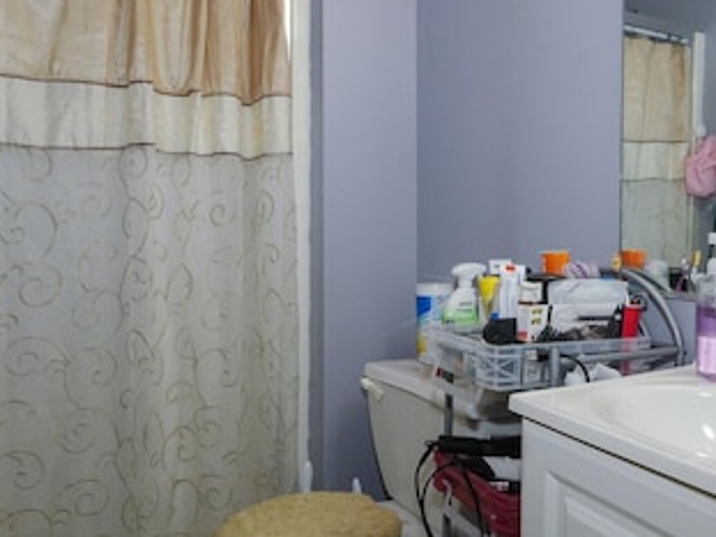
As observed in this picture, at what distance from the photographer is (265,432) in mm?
1795

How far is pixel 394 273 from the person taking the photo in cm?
185

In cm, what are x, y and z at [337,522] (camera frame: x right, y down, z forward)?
(-3, 52, 132)

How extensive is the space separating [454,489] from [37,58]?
4.43ft

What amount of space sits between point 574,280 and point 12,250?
1290 mm

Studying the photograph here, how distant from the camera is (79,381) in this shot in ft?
5.37

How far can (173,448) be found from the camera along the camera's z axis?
1686mm

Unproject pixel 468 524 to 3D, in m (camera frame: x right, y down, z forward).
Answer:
(0.22, 0.49, 1.21)

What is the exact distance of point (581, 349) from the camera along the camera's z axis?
3.41 ft

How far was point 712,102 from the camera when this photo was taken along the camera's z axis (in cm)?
105

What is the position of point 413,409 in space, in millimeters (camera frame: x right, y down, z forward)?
(133, 318, 1434)

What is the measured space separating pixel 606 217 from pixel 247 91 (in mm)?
1023

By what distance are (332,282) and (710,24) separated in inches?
43.4

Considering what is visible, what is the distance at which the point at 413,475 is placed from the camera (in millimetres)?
1448

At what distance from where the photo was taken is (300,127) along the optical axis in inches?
70.0

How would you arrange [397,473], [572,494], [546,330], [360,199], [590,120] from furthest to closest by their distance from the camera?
[360,199], [397,473], [590,120], [546,330], [572,494]

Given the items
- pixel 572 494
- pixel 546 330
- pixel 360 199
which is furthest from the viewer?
pixel 360 199

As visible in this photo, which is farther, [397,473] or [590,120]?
[397,473]

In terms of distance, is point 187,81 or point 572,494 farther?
point 187,81

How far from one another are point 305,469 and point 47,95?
118 cm

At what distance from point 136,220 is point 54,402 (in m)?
0.49

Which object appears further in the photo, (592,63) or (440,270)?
(440,270)

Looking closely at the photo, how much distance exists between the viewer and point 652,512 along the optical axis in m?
0.63
